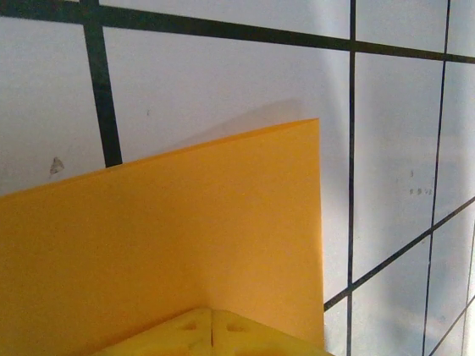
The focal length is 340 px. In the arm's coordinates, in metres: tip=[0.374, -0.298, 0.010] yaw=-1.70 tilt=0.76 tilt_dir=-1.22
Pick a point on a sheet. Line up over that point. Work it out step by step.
Sheet: pixel (170, 237)
Going straight down, the gripper lands at: (204, 325)
Error right in the picture ≈ -0.014 m
Error up in the picture ≈ 0.028 m
Picture right, in the arm's axes = (cos(yaw), sin(yaw)) = (cos(-1.70), sin(-1.70)) = (-0.129, -0.992)
Picture up, in the arm's axes = (-sin(yaw), cos(yaw)) = (0.992, -0.129)
Move = error right × picture right + error up × picture up = -0.014 × (-0.129, -0.992) + 0.028 × (0.992, -0.129) = (0.030, 0.010) m
New position = tip + move = (0.374, -0.298) + (0.030, 0.010) = (0.404, -0.288) m
Distance to move = √(0.030² + 0.010²) = 0.032 m
Already lined up (within 0.02 m)? 0.032 ≥ 0.02, so no
